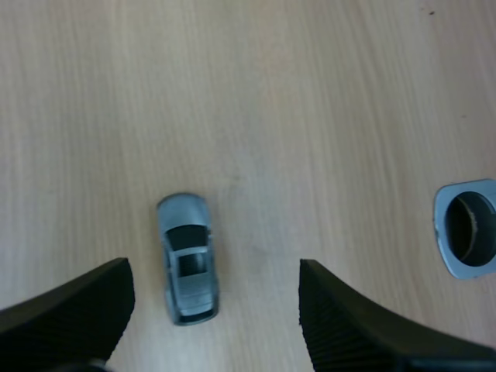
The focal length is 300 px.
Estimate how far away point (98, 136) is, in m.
0.163
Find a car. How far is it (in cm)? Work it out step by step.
Pixel: (191, 288)
Endpoints: (182, 193), (194, 323)
Size in pixels = √((194 − 182)² + (323 − 193)²) = 131 px
True size ≈ 6.7 cm
Distance = focal length × true size / size in pixels = 300 × 6.7 / 131 = 15.3 cm
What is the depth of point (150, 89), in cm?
17.2
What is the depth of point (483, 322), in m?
0.216
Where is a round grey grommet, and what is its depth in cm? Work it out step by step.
Pixel: (463, 205)
Endpoints: (465, 182), (465, 278)
Size in pixels = 278 − 182 = 96 px
True size ≈ 7.0 cm
Distance = focal length × true size / size in pixels = 300 × 7.0 / 96 = 21.9 cm
